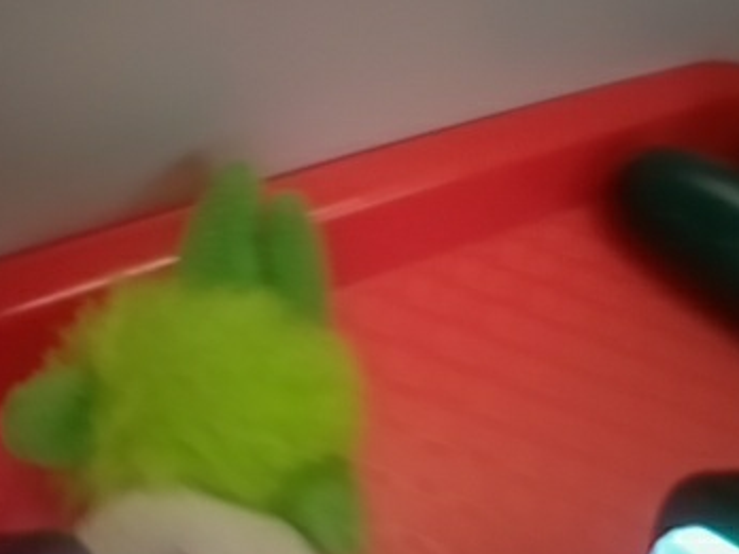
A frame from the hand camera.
What's the camera's distance to the animal at <207, 417>? Answer: About 9.2 centimetres.
What's the camera's distance to the spot at <680, 230>? Answer: Roughly 14.2 centimetres.
Q: distance between the animal at <207, 417> and the spot at <523, 501>? Answer: Best guess: 6.1 centimetres.
Depth comparison between the spot at <563, 476> and the spot at <570, 202>: which is farther? Answer: The spot at <570, 202> is further away.
How far from the camera would you say the spot at <674, 412> is? Answer: Around 13.5 centimetres.
which one is more distant the spot at <181, 156> or the spot at <219, 429> Answer: That's the spot at <181, 156>.
What distance is there between the spot at <563, 476> and the spot at <570, 202>? Answer: They're about 6.1 centimetres apart.
